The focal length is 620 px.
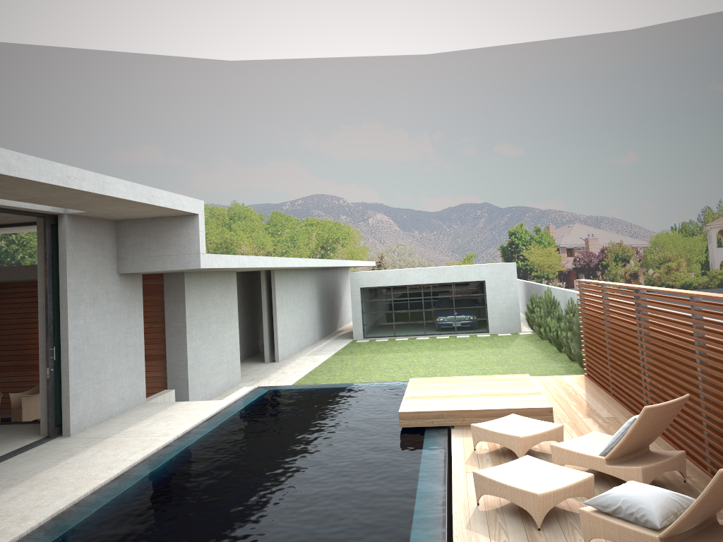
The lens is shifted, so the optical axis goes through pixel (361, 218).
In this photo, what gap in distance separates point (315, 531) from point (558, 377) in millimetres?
7207

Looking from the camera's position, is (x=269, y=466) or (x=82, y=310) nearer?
(x=269, y=466)

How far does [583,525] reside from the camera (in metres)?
4.61

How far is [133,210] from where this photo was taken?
9.51m

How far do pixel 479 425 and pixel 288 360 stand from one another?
13.9 m

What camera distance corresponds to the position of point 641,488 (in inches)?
179

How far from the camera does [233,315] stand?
16.2m

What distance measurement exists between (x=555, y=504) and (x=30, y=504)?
511 cm

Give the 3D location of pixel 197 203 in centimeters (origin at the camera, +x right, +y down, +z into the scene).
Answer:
(-277, -25, 1054)

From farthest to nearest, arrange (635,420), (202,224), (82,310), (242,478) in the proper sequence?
(202,224) > (82,310) > (242,478) > (635,420)

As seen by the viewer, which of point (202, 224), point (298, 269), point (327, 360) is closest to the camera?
point (202, 224)

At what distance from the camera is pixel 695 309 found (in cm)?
611

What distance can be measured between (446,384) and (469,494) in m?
4.16

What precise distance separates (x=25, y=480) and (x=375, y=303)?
19.3 meters

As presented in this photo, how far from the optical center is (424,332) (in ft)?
83.7

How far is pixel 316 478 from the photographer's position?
661 centimetres

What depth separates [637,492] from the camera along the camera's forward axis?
4.47m

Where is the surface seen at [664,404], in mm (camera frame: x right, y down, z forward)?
(2694, 1647, 5543)

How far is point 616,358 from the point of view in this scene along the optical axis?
9.21 metres

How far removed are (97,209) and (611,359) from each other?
805 centimetres

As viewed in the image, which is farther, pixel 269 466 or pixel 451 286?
pixel 451 286

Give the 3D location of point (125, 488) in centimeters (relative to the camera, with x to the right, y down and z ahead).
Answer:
(-253, 288, 667)

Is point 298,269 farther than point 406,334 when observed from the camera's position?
No
